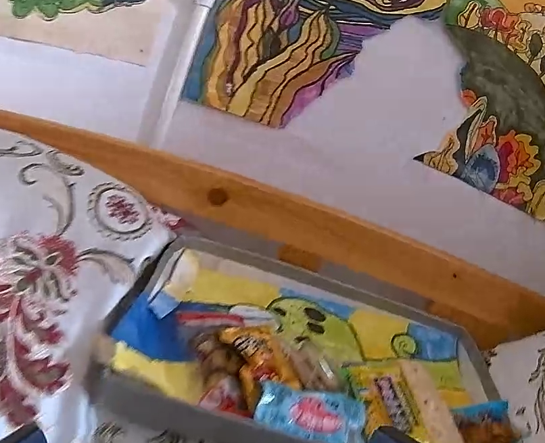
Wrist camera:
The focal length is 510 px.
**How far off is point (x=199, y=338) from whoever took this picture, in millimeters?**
420 mm

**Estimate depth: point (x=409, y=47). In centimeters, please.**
58.4 cm

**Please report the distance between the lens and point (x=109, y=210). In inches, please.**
17.6 in

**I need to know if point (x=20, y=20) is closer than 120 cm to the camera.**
yes

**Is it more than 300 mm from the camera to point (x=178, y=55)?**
yes

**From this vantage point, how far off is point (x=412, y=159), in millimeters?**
610 mm

